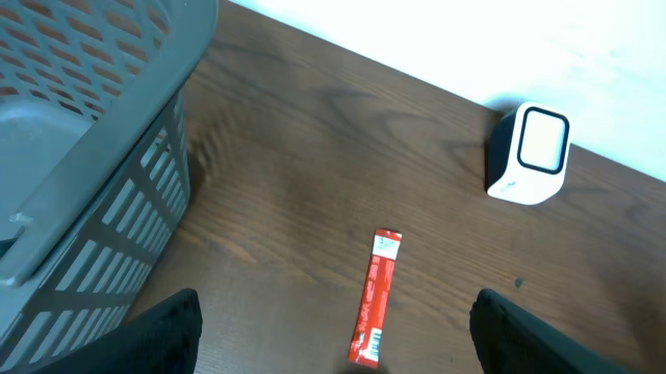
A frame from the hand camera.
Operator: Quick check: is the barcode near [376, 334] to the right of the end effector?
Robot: yes
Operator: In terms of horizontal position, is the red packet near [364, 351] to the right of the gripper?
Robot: yes
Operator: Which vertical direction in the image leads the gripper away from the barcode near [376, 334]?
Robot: up
